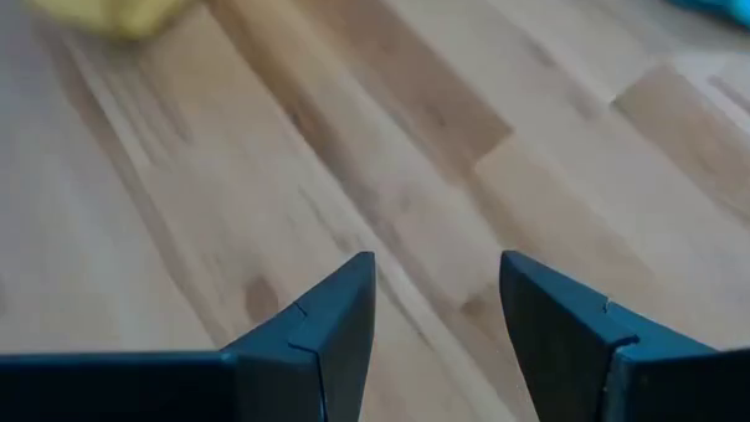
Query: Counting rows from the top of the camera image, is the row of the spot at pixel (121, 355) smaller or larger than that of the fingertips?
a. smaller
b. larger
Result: b.
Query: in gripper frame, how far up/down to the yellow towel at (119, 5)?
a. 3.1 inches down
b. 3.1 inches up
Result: b.
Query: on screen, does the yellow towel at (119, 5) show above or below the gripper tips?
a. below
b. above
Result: b.
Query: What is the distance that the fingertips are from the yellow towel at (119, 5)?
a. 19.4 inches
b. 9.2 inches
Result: b.
